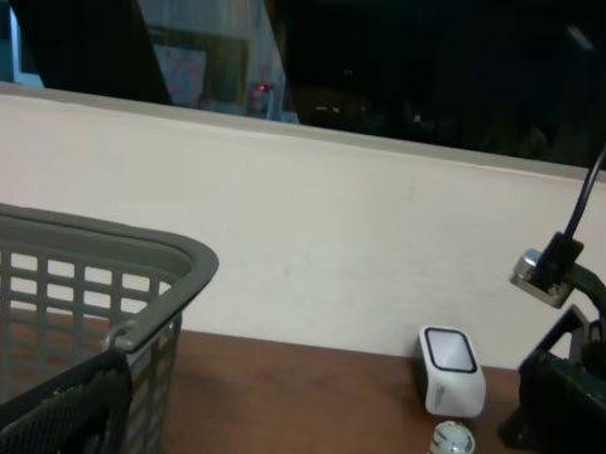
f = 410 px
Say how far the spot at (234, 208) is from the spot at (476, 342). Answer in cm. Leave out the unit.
49.4

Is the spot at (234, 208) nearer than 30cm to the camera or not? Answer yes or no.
No

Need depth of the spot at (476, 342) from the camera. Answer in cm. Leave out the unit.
72.9

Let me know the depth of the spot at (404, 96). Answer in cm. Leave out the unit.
67.3

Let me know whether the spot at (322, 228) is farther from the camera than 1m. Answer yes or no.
No

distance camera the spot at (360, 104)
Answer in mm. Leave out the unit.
678

